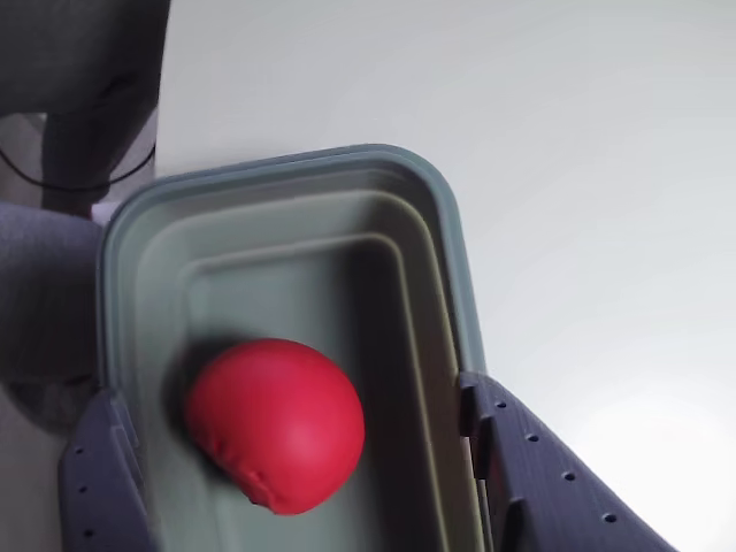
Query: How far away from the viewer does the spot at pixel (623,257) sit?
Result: It's roughly 28.0 centimeters from the lens.
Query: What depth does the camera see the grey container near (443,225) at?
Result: The grey container near (443,225) sits about 20.6 centimeters away.
